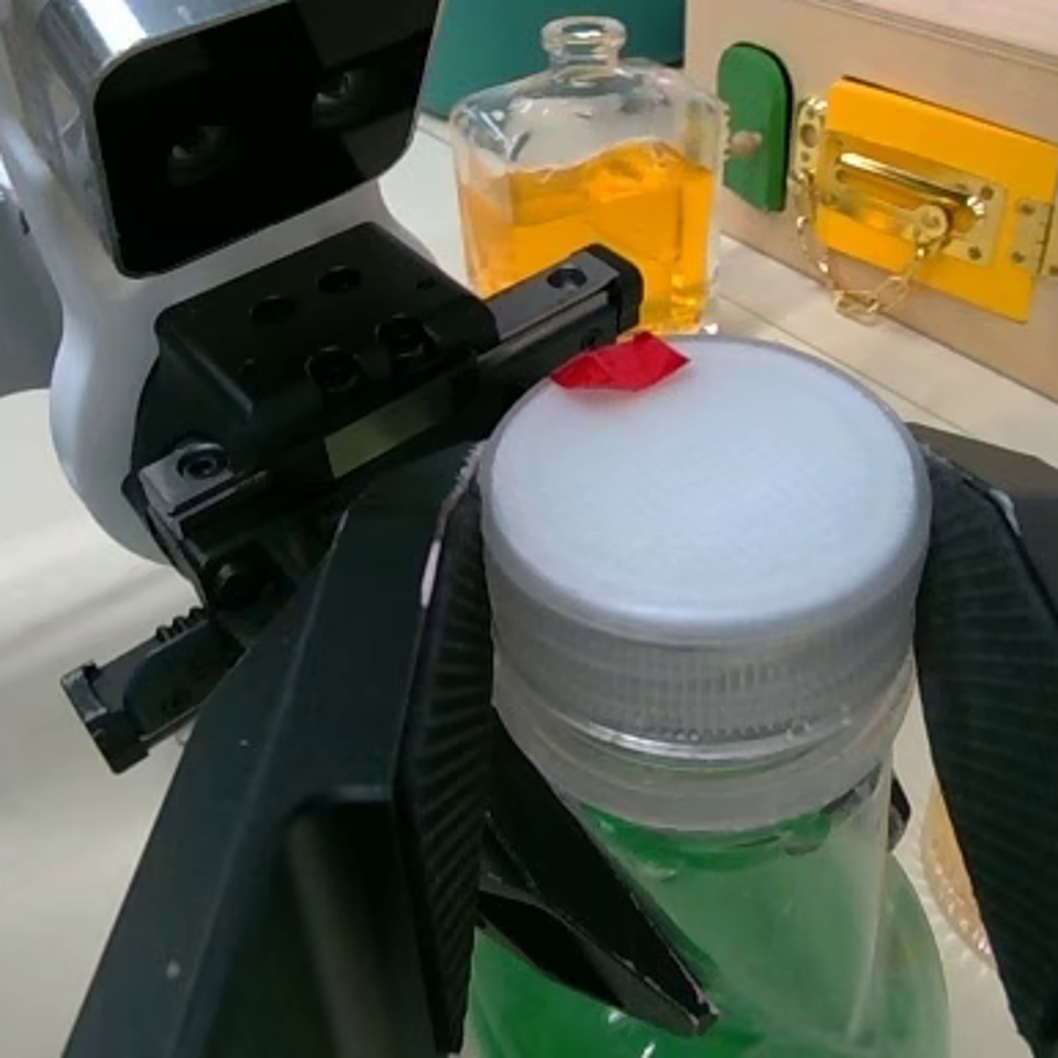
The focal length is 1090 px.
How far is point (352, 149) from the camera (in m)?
0.139
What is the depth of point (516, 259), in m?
0.395
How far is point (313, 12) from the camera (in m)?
0.107
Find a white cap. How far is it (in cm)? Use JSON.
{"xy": [708, 535], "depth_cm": 8.1}
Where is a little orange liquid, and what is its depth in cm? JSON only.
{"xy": [640, 195], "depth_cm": 40.0}
